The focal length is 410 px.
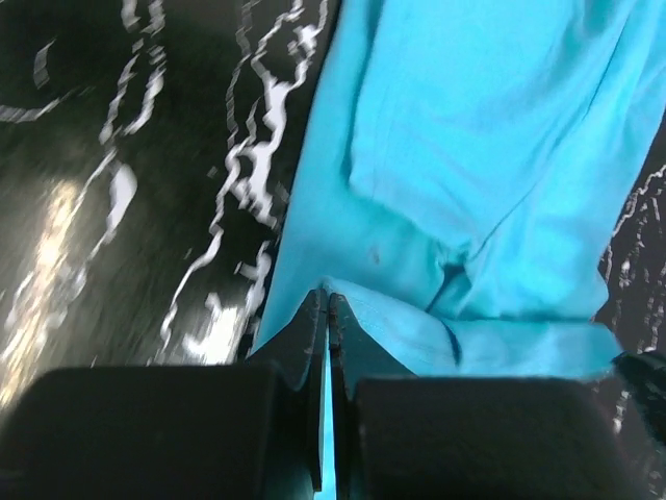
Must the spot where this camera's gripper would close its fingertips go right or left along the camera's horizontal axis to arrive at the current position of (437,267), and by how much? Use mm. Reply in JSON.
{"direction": "right", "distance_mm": 57}

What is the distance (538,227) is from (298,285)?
0.145m

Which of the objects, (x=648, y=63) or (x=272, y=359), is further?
(x=648, y=63)

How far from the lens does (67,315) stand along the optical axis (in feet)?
0.574

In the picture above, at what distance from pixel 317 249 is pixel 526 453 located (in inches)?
6.77

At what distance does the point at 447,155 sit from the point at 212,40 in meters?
0.124

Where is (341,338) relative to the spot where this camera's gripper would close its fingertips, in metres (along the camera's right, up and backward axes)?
(0.004, -0.002, 0.049)

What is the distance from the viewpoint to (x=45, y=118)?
0.159 meters

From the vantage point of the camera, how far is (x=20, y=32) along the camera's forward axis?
15.1 cm

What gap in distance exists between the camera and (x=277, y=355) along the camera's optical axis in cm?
8.8

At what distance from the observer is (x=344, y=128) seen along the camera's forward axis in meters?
0.194

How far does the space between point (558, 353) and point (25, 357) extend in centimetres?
26.9

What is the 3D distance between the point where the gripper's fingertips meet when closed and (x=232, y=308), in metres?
0.069

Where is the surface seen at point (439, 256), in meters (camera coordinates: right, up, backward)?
(0.056, -0.002, -0.215)

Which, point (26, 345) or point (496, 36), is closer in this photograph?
point (26, 345)

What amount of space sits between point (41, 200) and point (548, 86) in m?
0.254

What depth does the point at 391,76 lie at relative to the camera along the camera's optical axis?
0.633 ft

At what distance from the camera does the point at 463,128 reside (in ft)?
0.687

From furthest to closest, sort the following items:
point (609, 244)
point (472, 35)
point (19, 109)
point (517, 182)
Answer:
point (609, 244)
point (517, 182)
point (472, 35)
point (19, 109)

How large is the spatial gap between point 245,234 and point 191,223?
0.024m

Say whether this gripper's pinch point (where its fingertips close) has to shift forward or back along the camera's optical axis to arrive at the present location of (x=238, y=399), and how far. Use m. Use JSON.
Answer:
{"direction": "back", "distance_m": 0.109}

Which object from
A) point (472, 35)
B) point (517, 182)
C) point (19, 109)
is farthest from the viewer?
point (517, 182)

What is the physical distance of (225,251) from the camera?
192 millimetres

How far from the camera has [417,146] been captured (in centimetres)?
20.3

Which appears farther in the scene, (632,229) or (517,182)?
(632,229)

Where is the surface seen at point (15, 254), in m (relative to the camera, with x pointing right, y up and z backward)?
(-0.131, 0.000, -0.165)

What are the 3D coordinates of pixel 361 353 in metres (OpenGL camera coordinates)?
(0.006, -0.022, -0.091)
